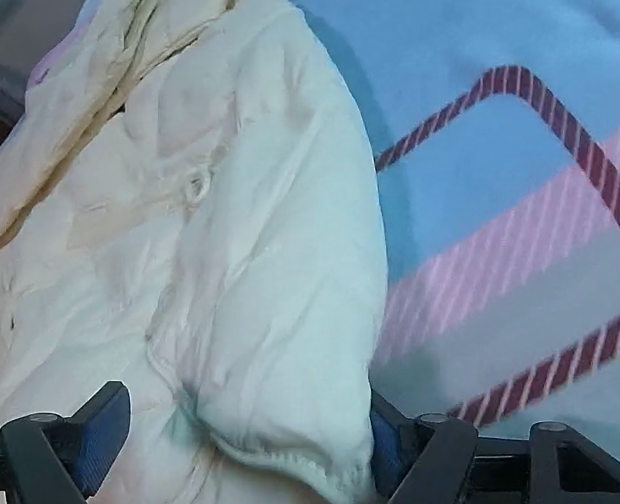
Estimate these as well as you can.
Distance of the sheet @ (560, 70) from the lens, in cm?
16.7
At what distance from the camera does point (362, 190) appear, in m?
0.168
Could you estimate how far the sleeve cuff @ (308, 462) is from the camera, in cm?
11.6
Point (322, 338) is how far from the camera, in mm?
126
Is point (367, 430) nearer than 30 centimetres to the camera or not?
Yes.
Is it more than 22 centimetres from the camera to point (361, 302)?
No.
